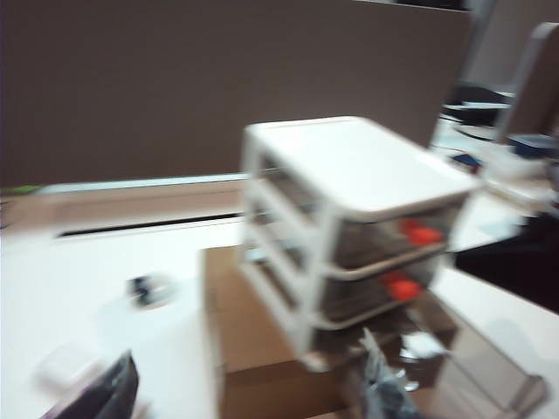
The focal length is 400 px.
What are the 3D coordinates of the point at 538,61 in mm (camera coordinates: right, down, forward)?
(563, -334, 890)

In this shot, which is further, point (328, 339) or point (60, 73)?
point (60, 73)

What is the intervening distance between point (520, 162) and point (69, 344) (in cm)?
89.0

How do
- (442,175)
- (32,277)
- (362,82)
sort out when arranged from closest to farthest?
(442,175)
(32,277)
(362,82)

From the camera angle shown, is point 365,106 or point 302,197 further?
point 365,106

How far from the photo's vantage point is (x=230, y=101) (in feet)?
2.297

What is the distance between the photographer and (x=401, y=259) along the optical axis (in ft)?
1.037

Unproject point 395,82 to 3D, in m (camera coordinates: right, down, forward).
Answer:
(0.214, -0.254, 0.788)

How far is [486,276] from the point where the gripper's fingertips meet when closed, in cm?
24.4

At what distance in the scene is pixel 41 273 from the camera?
53.3 centimetres

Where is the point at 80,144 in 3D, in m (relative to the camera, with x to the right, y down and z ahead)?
(-0.339, -0.109, 0.656)

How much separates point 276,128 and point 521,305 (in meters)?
0.444

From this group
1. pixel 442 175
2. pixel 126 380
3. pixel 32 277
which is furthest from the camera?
pixel 32 277

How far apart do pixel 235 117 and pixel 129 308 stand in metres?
0.381

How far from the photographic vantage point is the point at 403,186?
1.007 ft

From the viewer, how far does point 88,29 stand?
57.6cm

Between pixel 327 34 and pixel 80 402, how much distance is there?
712mm

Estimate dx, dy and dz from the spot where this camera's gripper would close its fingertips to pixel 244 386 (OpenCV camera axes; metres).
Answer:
(-0.027, 0.112, 0.245)

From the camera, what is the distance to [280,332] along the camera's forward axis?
367 millimetres

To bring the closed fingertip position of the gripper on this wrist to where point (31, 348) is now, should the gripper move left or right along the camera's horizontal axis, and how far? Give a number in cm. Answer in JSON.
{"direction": "left", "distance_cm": 26.8}

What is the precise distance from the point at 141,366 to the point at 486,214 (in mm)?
697

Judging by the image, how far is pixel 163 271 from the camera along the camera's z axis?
0.560 m

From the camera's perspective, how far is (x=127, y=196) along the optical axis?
2.391 ft

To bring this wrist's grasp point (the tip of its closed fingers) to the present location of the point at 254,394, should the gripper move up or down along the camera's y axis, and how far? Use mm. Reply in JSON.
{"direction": "down", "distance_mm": 124}

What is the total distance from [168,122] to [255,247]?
37.0 centimetres

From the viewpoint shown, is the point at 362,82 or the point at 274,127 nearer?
the point at 274,127

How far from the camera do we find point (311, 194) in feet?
1.035
